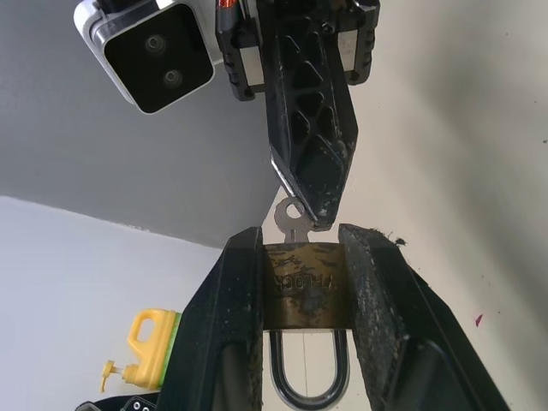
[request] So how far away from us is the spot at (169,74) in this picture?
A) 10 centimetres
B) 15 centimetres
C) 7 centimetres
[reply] B
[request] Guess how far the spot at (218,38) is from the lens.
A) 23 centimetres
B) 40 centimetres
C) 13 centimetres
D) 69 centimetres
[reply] C
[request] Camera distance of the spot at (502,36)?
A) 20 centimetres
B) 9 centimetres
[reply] A
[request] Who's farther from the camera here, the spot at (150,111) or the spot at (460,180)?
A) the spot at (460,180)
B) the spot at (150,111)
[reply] A
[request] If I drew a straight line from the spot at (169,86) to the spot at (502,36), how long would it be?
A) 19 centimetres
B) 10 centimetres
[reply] A
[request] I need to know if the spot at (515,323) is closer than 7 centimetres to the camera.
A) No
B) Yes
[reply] A
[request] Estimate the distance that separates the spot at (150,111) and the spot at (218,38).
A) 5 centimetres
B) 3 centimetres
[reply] A
